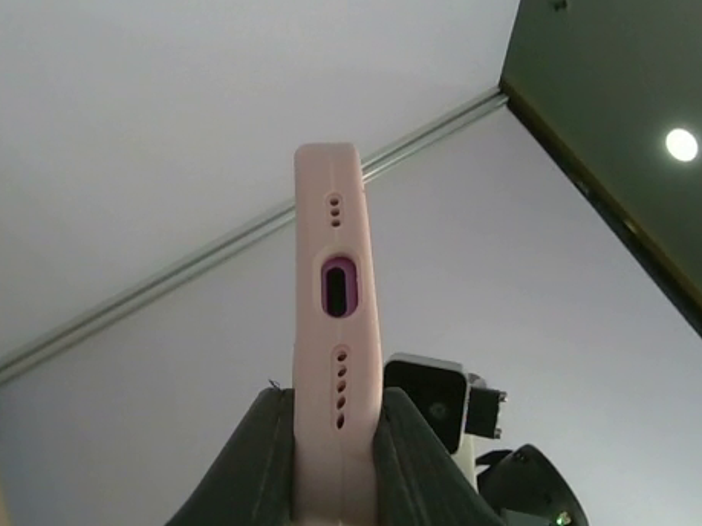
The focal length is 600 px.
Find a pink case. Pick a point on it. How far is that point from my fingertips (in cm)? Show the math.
Where the fingertips would meet: pixel (333, 421), depth ≈ 9.5 cm
Pink case: pixel (338, 369), depth ≈ 7.8 cm
Forward = object depth − fingertip depth = 7.8 − 9.5 = -1.7 cm
Right of the fingertips ≈ 0.1 cm
Down from the fingertips ≈ -1.3 cm
Straight-line distance = √(forward² + right² + down²) = √((-1.7)² + 0.1² + (-1.3)²) = 2.1 cm
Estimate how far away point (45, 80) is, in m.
0.54
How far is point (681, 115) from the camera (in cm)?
88.6
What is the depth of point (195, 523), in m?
0.06
